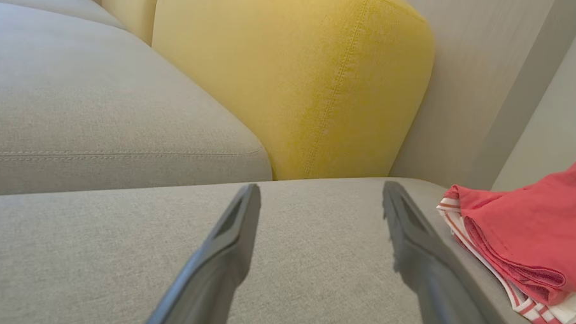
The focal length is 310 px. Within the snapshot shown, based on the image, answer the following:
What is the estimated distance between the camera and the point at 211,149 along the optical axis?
1.726 ft

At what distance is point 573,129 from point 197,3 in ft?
3.550

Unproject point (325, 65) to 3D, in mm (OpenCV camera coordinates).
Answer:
(67, -172, 551)

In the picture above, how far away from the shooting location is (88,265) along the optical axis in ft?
0.655

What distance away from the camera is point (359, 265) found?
26.2 centimetres

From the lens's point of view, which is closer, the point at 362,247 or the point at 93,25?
the point at 362,247

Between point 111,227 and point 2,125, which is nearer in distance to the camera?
point 111,227

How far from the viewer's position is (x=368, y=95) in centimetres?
57.9

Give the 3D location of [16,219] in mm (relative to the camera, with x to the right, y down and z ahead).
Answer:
(-188, 40, 227)

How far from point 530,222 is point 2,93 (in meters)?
0.664

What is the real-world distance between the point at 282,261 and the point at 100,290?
0.118 meters

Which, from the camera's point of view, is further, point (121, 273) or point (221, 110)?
point (221, 110)

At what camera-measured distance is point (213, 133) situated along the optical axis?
55.1 cm

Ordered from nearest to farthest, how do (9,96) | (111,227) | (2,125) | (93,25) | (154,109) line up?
(111,227), (2,125), (9,96), (154,109), (93,25)

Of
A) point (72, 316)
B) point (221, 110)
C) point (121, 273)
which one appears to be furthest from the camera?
point (221, 110)

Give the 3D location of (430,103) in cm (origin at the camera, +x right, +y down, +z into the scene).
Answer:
(33.4, -13.8, 70.2)

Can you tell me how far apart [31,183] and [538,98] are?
0.983m

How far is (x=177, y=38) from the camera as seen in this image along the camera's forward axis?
1098 millimetres

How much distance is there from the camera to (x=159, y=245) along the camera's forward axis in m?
0.230

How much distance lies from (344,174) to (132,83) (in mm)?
454

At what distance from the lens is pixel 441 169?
0.689 m

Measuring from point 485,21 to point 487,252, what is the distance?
1.748 feet

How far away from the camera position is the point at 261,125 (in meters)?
0.683
